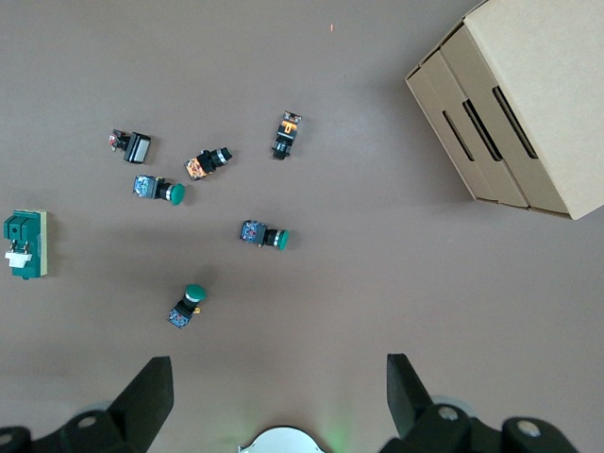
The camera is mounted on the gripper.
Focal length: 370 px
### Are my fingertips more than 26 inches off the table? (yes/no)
No

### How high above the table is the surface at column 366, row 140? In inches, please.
0.0 inches

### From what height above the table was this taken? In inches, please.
25.4 inches

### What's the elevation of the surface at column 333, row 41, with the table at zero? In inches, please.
0.0 inches

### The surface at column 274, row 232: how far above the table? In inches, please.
0.7 inches

